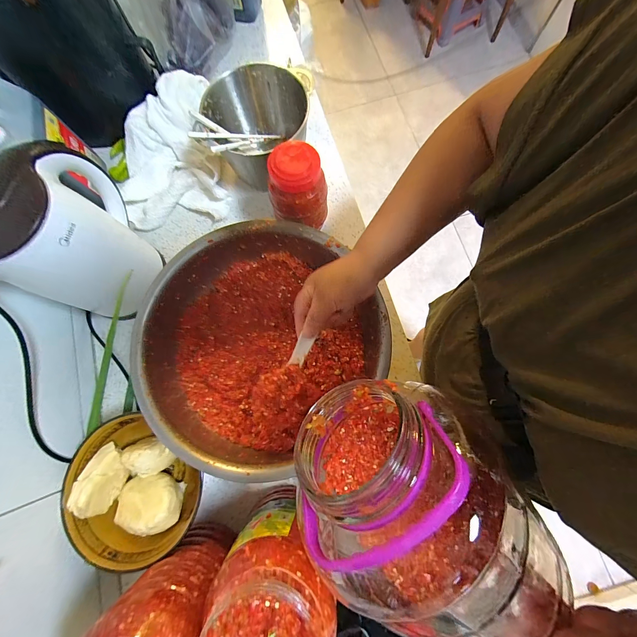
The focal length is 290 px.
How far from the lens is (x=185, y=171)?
58.1cm

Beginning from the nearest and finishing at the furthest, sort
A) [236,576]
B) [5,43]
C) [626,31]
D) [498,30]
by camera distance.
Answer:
[626,31] < [236,576] < [5,43] < [498,30]

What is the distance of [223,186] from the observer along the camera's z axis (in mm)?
599

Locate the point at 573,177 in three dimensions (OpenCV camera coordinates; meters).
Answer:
(0.185, -0.103, 0.210)

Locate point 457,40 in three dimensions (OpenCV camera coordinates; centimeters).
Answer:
(72.9, -145.3, 151.1)

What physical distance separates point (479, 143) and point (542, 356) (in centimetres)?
23.5

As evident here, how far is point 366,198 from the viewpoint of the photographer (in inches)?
56.47

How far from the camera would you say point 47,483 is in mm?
405

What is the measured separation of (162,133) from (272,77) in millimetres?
247

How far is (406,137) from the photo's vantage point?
1.495m

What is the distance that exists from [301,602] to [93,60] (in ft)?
2.857

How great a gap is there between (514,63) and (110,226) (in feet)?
6.757

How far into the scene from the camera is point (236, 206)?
59.1 centimetres

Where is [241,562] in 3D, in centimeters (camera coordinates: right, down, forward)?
(-7.8, 24.6, 29.2)

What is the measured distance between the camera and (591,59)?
0.650 feet

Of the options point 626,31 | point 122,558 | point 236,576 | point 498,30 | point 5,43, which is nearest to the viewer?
point 626,31

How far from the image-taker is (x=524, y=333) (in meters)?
0.241

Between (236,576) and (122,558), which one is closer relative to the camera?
(236,576)

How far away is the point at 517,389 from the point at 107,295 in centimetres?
57.7

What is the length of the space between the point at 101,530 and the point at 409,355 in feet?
1.771

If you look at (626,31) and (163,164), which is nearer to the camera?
(626,31)

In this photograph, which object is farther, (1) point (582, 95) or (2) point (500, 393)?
(2) point (500, 393)

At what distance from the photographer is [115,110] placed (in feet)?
1.948
